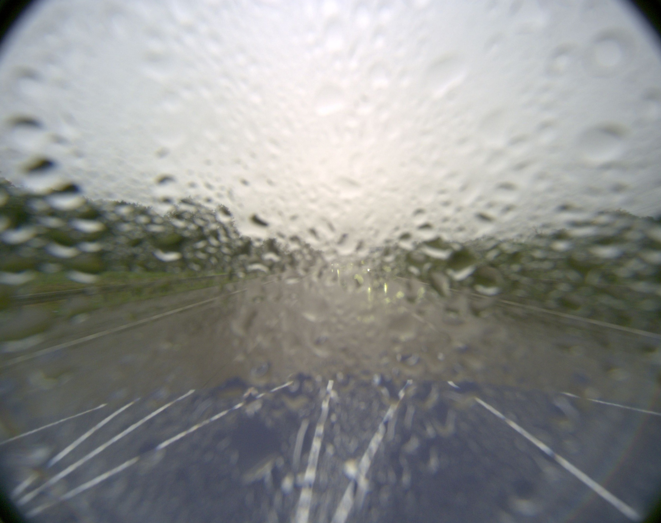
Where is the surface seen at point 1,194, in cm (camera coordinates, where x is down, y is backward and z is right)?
(-1243, -4183, -5948)

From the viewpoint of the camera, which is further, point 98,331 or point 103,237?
point 103,237

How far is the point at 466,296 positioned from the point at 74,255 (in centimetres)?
7624

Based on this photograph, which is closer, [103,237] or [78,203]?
[78,203]

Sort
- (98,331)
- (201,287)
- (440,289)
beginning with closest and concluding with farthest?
1. (98,331)
2. (440,289)
3. (201,287)

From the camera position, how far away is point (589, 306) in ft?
20.4

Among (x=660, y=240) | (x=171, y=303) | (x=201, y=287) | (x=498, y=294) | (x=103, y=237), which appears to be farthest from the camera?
(x=660, y=240)

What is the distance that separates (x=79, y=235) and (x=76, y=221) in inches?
247

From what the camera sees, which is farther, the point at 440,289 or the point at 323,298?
the point at 440,289

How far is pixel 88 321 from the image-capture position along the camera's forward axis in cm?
732

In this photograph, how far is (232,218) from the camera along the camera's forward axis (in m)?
57.1

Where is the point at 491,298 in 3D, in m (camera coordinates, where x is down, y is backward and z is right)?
(1.42, -9.54, 6.57)

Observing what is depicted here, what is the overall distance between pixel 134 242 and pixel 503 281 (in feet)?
234

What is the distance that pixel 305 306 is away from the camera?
29.0ft

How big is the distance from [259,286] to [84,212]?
228 feet

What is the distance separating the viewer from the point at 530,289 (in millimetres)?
8213

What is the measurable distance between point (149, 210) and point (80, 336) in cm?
6861

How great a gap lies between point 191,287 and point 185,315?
9.59m

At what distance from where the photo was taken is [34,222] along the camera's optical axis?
43.7 metres

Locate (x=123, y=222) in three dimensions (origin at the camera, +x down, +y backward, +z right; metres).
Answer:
(-10.14, -56.20, -50.33)

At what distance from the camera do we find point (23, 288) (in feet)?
35.1

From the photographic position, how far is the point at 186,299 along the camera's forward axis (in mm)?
11461

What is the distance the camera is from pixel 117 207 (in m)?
55.9
